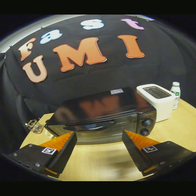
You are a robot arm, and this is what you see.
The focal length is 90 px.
Pick the nearer of point (109, 147) and point (58, 59). Return JSON.
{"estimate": "point (109, 147)"}
Pick the nearer of the toaster at (158, 102) and point (61, 51). Return JSON.
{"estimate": "toaster at (158, 102)"}
Pick the nearer of point (62, 82) and the glossy black oven at (101, 114). Return JSON.
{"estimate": "glossy black oven at (101, 114)"}
Pick the nearer of the black handle at (89, 126) and the wall at (167, 65). Return JSON.
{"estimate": "black handle"}
Pick the nearer of point (123, 105) and point (167, 62). Return JSON.
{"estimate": "point (123, 105)"}
Estimate how far from the lens point (156, 72) is. In cm, please. Round it. Return JSON.
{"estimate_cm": 57}
How far are the wall at (167, 65) and the toaster at (158, 102) from each other, in cm? Round it. Return JSON.
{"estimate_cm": 57}
Estimate, in the real 3D scene, the distance from the black handle at (89, 126) to the glossy black oven at (101, 114). In cm, please. Round it. Return JSON.
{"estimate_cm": 5}
